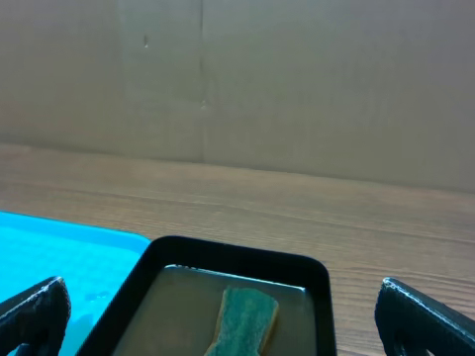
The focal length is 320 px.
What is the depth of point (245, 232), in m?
0.444
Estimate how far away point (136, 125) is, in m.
0.655
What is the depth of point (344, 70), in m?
0.539
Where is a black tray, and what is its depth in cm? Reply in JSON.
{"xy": [293, 270], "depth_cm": 33.8}
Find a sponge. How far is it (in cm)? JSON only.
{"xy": [248, 310], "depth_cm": 28.8}
